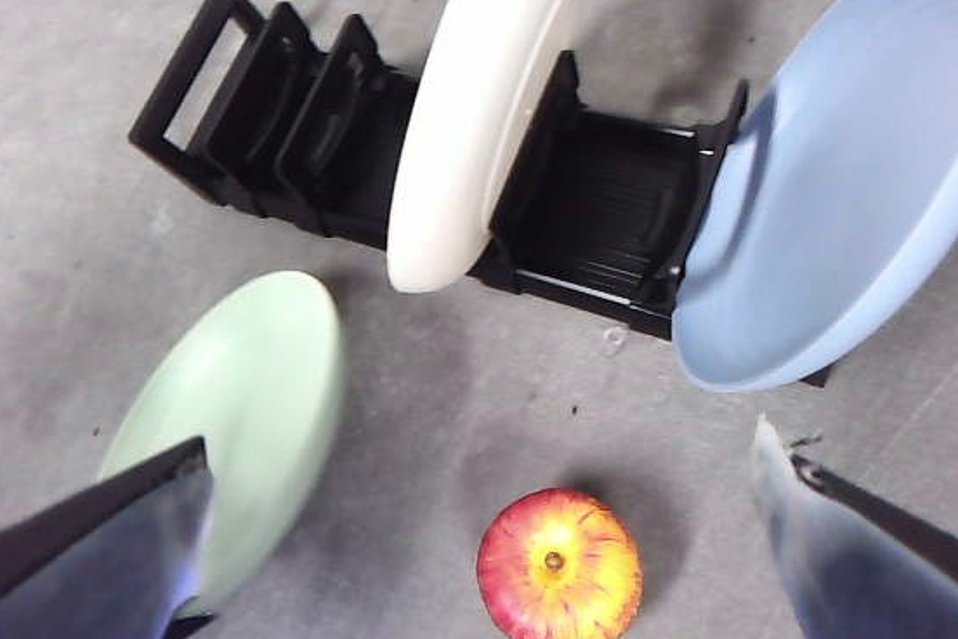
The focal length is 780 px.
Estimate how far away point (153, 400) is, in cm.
46.1
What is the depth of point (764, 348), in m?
0.313
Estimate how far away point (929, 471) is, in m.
0.357
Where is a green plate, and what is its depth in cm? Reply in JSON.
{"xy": [252, 381], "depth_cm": 43.9}
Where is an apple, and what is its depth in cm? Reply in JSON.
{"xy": [559, 575], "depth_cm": 32.7}
